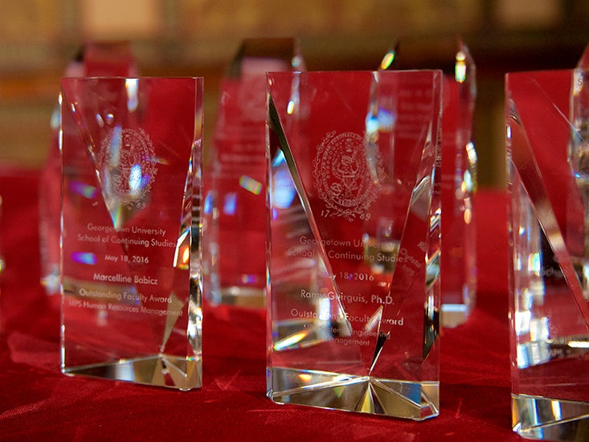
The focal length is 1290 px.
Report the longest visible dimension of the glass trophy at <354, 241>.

About 6.0 inches.

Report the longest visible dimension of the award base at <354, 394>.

About 3.1 inches.

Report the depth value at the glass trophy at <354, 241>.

About 23.2 inches.

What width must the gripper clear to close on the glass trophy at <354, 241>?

About 3.0 inches.

